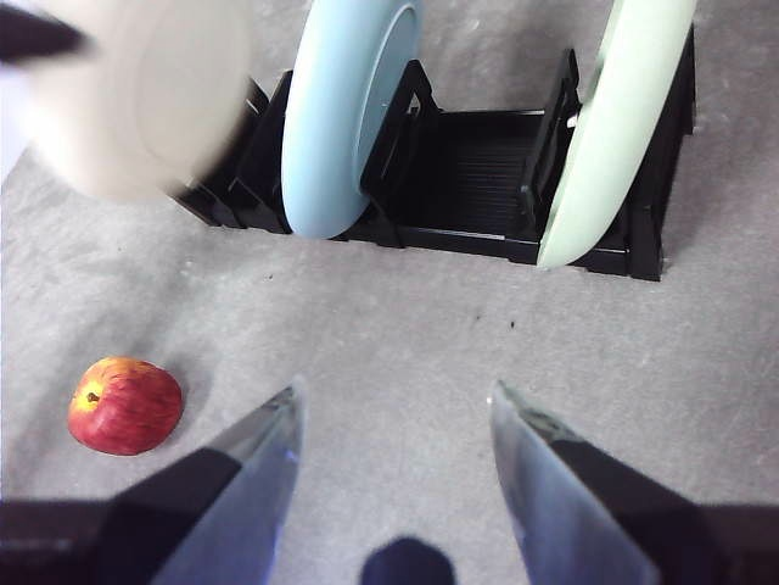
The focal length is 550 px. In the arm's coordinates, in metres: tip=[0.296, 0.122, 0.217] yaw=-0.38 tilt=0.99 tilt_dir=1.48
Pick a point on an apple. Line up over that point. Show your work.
Apple: pixel (124, 405)
Where the gripper would land: (546, 529)
Gap right in the picture ≈ -0.273 m
Gap up in the picture ≈ 0.088 m
Picture right, in the arm's axes = (cos(yaw), sin(yaw)) = (cos(-0.38), sin(-0.38)) = (0.929, -0.371)
Picture up, in the arm's axes = (-sin(yaw), cos(yaw)) = (0.371, 0.929)
Move = gap right × picture right + gap up × picture up = -0.273 × (0.929, -0.371) + 0.088 × (0.371, 0.929) = (-0.221, 0.183) m
New position = tip + move = (0.296, 0.122) + (-0.221, 0.183) = (0.075, 0.305) m
Distance to move = √((-0.221)² + 0.183²) = 0.287 m
Already lined up (within 0.02 m)? 0.287 ≥ 0.02, so no
